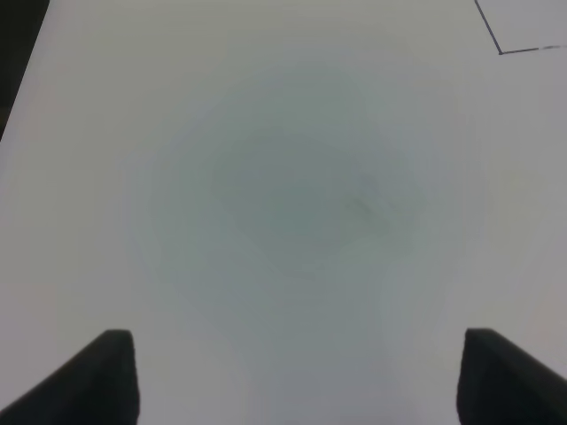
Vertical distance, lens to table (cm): 37
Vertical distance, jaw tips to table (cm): 24
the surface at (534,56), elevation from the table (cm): 0
